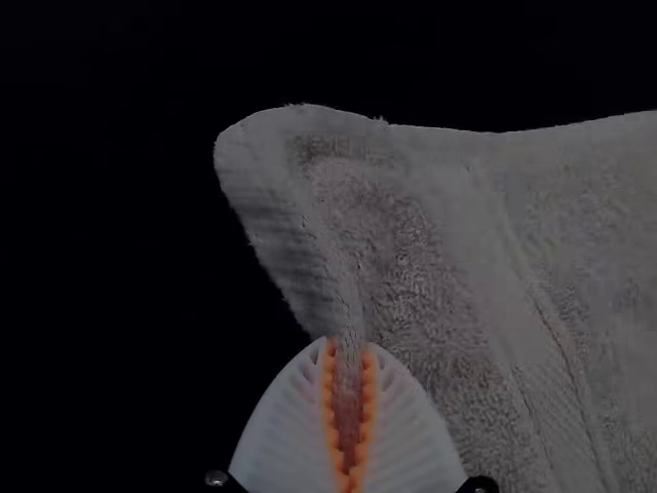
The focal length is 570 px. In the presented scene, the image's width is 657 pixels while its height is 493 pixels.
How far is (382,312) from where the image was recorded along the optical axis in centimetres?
19.6

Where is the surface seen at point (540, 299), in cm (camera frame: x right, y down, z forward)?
(7.0, 1.6, 20.3)

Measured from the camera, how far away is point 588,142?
0.777 ft

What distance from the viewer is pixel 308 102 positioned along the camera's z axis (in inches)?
7.81

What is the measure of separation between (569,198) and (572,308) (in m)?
0.050

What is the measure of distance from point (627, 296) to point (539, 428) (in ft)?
0.218

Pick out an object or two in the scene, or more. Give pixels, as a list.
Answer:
- towel (410, 257)

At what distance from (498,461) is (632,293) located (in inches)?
3.48

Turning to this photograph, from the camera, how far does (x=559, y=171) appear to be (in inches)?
9.03

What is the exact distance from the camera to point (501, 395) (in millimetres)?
187

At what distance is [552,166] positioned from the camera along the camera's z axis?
23.0cm

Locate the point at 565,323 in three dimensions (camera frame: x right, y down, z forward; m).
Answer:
(0.079, 0.025, 0.199)

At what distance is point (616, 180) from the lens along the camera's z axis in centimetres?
22.9

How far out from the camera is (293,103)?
19.8 cm

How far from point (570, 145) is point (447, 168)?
63 mm

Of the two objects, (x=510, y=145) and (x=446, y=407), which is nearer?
(x=446, y=407)

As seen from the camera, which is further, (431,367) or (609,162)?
(609,162)
